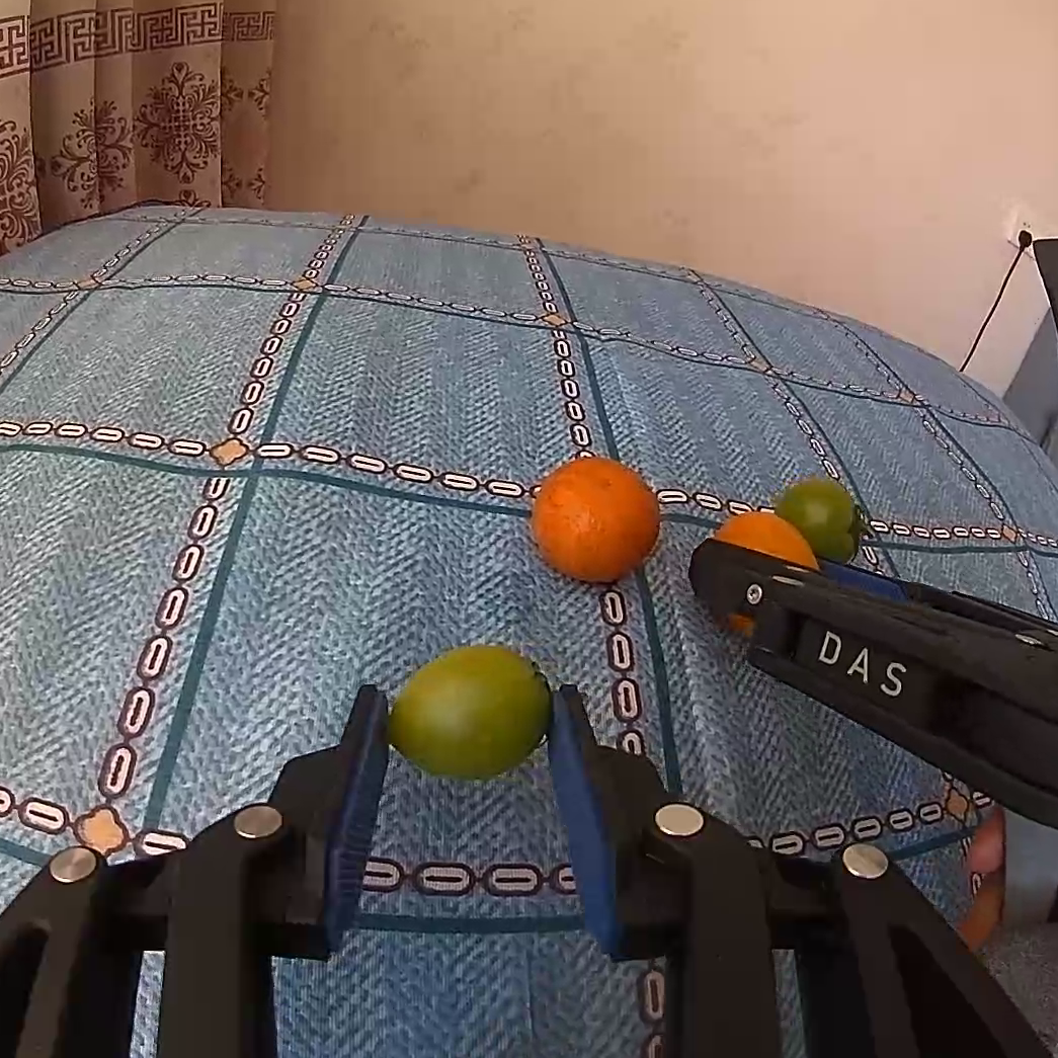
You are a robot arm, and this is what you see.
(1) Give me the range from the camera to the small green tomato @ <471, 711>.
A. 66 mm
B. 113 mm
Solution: B
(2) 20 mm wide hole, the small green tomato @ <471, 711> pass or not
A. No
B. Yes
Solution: A
